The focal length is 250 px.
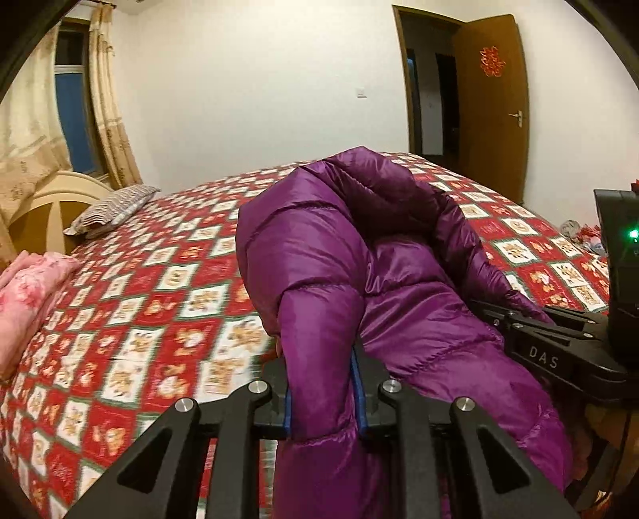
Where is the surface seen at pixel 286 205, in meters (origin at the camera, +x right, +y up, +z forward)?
(-0.017, 0.037, 0.133)

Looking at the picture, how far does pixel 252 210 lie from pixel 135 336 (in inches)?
12.05

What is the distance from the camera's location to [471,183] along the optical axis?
0.674 m

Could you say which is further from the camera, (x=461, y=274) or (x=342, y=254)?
(x=461, y=274)

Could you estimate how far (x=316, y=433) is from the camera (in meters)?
0.072

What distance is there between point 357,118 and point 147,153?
1821 millimetres

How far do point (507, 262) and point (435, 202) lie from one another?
0.248 metres

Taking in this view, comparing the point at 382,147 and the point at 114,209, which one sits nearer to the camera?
the point at 114,209

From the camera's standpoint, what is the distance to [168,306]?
0.339 m

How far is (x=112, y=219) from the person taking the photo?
783 mm

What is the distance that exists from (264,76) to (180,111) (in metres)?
0.752

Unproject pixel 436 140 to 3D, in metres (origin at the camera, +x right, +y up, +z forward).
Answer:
(1.838, 2.028, 3.070)

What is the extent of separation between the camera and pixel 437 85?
2.529m

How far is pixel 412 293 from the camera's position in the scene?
15.7 cm

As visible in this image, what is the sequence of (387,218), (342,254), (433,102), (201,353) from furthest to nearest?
(433,102)
(201,353)
(387,218)
(342,254)

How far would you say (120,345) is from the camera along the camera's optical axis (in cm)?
26.9

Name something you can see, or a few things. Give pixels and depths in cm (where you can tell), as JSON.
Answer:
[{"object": "folded pink blanket", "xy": [27, 295]}, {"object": "striped pillow", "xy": [111, 210], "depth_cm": 79.0}, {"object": "brown door", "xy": [491, 103], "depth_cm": 151.1}]

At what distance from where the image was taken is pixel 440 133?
9.876ft
